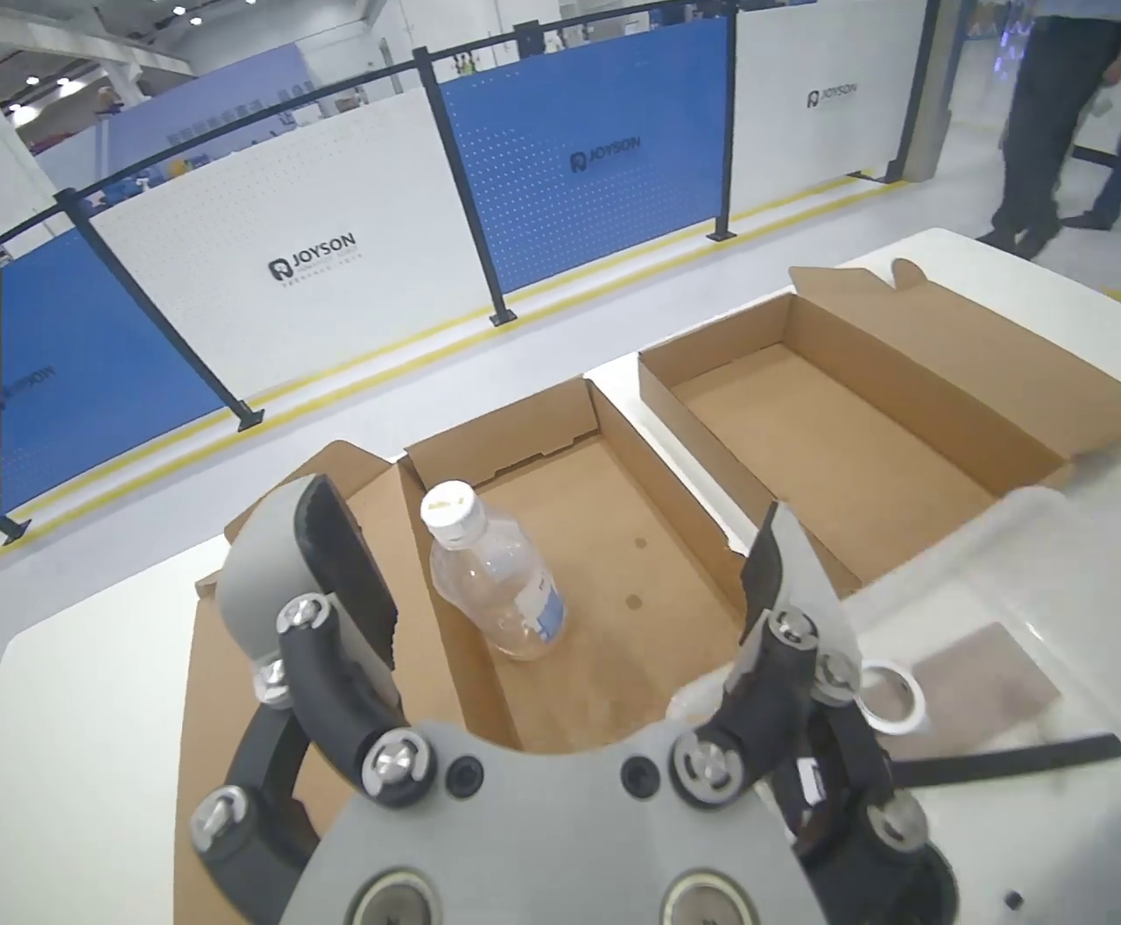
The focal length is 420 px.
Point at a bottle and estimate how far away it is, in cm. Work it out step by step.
Pixel: (488, 569)
Opposite edges: (455, 606), (523, 533)
Size in the image = √((523 − 455)² + (606 − 533)²) = 100 px
Physical size ≈ 5.8 cm
Distance from the camera = focal length × physical size / size in the image = 420 × 5.8 / 100 = 24.4 cm
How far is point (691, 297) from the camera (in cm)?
211.5
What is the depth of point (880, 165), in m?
2.610
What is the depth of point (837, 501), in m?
0.376
